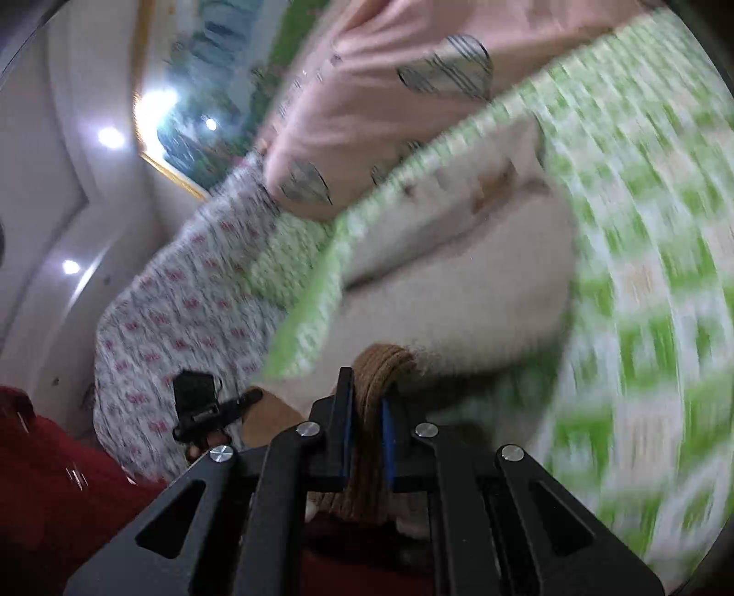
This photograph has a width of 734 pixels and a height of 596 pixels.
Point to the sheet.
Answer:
[642, 275]

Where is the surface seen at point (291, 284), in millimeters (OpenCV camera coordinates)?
(-263, -68, 984)

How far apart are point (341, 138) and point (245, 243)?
0.521 m

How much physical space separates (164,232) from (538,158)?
10.147 feet

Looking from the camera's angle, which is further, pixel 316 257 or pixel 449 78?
pixel 316 257

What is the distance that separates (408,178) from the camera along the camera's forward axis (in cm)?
62.7

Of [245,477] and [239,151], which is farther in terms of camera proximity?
[239,151]

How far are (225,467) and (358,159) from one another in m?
0.816

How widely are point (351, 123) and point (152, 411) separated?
3.131 ft

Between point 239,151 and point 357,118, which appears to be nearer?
point 357,118

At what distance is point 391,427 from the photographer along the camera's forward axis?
0.283 feet

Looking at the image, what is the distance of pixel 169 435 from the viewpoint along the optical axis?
576mm

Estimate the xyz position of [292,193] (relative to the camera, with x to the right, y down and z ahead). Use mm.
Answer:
(-267, -403, 964)

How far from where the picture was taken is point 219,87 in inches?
34.31

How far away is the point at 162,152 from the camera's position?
52.59 inches

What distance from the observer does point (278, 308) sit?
1.007 metres

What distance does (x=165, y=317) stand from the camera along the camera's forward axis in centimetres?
71.5

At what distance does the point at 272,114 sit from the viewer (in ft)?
3.146
